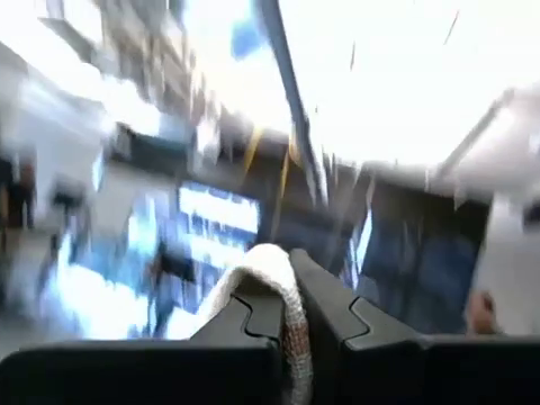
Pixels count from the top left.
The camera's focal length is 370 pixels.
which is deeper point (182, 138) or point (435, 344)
point (182, 138)
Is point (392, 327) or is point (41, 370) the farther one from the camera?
point (392, 327)
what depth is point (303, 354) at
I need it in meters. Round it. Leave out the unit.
0.08
